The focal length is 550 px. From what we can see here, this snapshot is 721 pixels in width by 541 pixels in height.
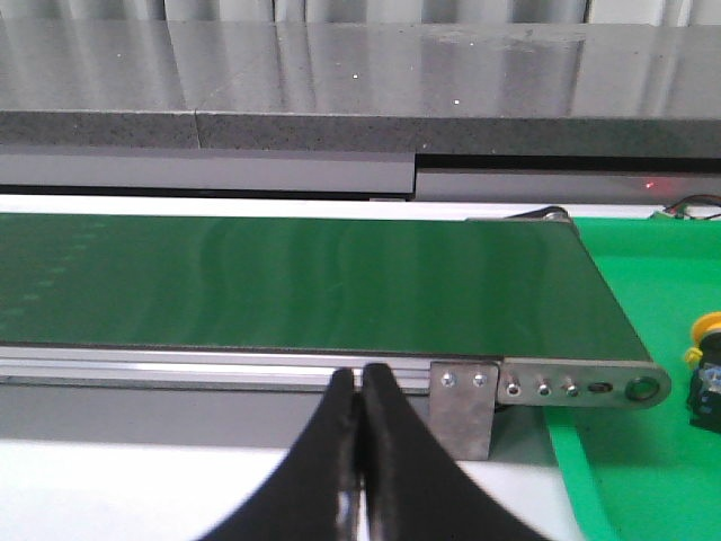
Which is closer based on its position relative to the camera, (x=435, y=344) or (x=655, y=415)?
(x=435, y=344)

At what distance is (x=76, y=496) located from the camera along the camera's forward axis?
291mm

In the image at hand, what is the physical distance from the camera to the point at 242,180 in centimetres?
60.2

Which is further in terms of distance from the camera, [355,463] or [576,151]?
[576,151]

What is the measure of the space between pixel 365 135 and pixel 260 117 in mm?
106

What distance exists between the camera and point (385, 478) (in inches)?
2.94

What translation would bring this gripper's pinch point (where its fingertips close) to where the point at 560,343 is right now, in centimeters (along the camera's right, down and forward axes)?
(10.1, 1.2, 16.7)

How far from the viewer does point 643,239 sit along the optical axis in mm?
482

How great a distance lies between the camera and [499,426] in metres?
0.328

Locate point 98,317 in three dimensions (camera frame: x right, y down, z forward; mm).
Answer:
(-141, 33, 306)

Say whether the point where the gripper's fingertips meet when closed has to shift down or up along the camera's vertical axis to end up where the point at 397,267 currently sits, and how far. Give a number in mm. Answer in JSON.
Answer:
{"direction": "up", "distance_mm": 25}

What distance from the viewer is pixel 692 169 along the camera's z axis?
1.892 feet

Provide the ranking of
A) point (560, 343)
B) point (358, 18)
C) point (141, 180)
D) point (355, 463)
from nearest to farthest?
point (355, 463)
point (560, 343)
point (141, 180)
point (358, 18)

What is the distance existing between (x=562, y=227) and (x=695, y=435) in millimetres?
152

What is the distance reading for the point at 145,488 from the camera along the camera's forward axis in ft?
0.969

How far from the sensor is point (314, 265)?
0.352m

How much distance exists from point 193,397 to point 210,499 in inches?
2.98

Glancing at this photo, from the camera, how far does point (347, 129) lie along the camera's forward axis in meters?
0.555

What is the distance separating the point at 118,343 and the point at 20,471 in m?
0.095

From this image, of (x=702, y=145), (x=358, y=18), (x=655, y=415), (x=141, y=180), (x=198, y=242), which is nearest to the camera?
(x=655, y=415)

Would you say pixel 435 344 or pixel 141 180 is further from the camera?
pixel 141 180

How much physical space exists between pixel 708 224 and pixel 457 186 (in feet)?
0.755

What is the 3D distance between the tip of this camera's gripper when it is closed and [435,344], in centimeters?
17.2

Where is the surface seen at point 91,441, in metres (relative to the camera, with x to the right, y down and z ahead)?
(-0.152, 0.106, 0.322)

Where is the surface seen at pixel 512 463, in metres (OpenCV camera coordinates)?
(0.085, 0.113, 0.306)

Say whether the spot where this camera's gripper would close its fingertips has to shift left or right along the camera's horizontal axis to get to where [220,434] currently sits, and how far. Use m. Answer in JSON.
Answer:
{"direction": "left", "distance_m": 0.083}

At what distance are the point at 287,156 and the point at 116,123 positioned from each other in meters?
0.173
